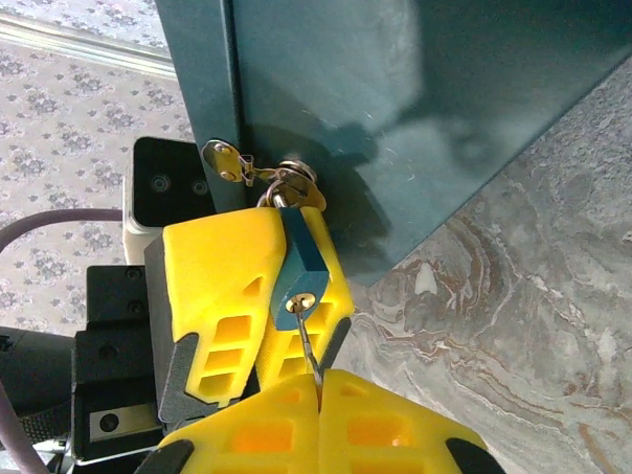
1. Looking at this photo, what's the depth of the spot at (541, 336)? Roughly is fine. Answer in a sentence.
The camera's distance to the spot at (541, 336) comes out to 15 cm.
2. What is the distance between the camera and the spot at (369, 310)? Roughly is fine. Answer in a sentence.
From where the picture was taken, the spot at (369, 310) is about 29 cm away.
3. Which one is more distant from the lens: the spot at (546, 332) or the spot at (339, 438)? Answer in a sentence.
Of the spot at (546, 332) and the spot at (339, 438), the one farther from the camera is the spot at (546, 332).
